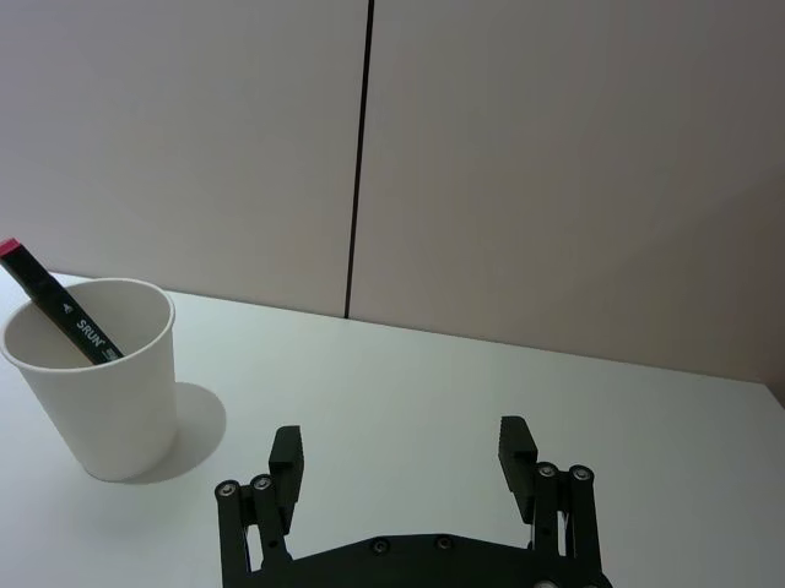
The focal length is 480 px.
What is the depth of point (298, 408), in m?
0.390
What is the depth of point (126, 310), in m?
0.322
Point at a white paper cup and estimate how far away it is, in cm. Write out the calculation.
Pixel: (111, 409)
Endpoints: (48, 413), (172, 327)
Size in pixels = √((172 − 48)² + (413 − 327)²) = 151 px
Physical size ≈ 8.3 cm
Depth = focal length × physical size / size in pixels = 480 × 8.3 / 151 = 26.4 cm
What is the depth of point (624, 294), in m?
0.433
